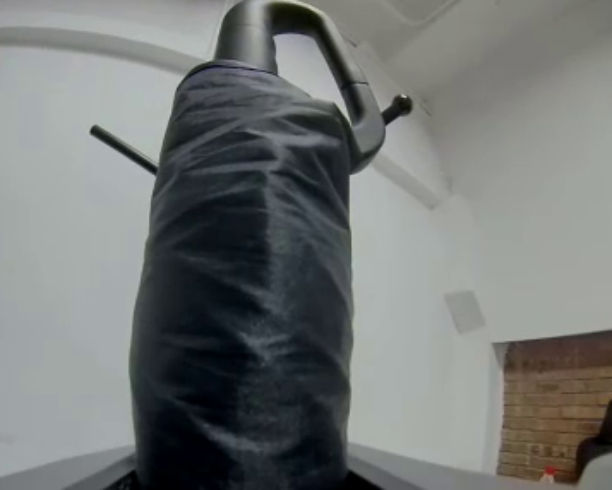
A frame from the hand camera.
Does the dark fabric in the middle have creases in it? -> Yes, it's creased
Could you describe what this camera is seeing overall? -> A tall, column-like shape covered in dark fabric fills the middle of the view, with a curved dark tube at its top and thin dark rods showing on either side. Behind it are white walls and a pale ceiling, with a section of brick at the lower right.
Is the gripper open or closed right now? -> Can't tell; no fingers clearly visible
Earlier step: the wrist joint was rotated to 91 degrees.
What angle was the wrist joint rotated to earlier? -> 91 degrees
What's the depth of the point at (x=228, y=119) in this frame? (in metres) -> 0.077 metres
